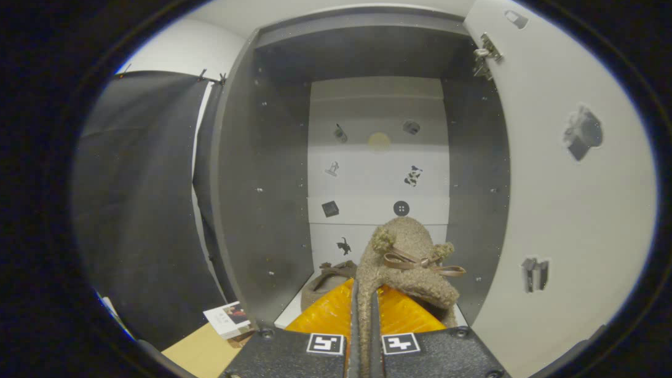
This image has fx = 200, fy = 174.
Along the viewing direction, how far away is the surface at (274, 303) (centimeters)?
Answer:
The camera is 30.4 centimeters from the surface at (274, 303).
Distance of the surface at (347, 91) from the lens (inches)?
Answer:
Maybe 18.6 inches.
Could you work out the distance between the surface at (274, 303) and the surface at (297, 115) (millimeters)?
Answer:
approx 454 millimeters
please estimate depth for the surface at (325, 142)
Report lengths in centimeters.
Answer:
It's 48.7 centimeters away.
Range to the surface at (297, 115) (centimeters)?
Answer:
Looks like 43.4 centimeters.
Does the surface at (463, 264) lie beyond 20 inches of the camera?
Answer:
Nope
